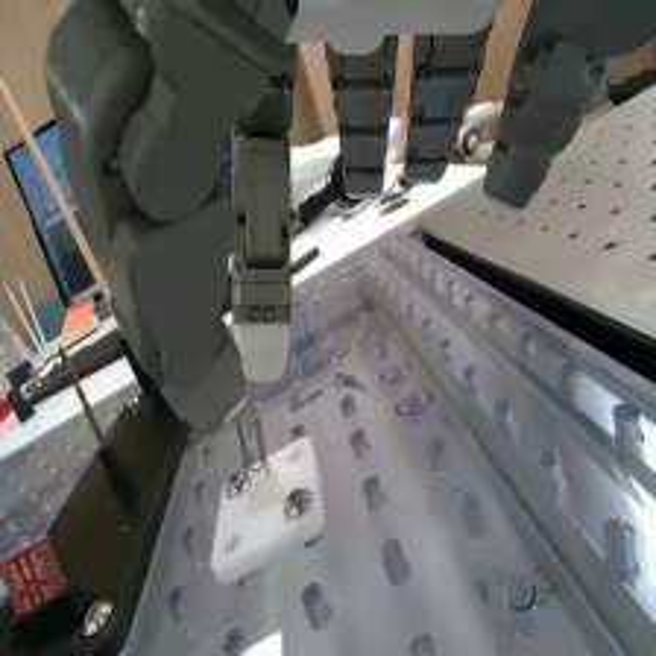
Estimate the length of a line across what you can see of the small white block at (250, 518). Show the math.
True size ~ 4.0 cm
Edge pixels: (212, 541), (318, 479)
Size in pixels = sqrt((318 - 212)**2 + (541 - 479)**2) = 123 px
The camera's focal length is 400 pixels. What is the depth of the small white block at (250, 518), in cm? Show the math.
Depth = focal length * true size / size in pixels = 400 * 4.0 / 123 = 13.0 cm
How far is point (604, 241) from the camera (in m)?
0.194
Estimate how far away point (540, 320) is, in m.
0.166
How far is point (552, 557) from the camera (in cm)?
9.5
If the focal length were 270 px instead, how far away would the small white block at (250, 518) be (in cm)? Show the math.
Depth = focal length * true size / size in pixels = 270 * 4.0 / 123 = 8.8 cm
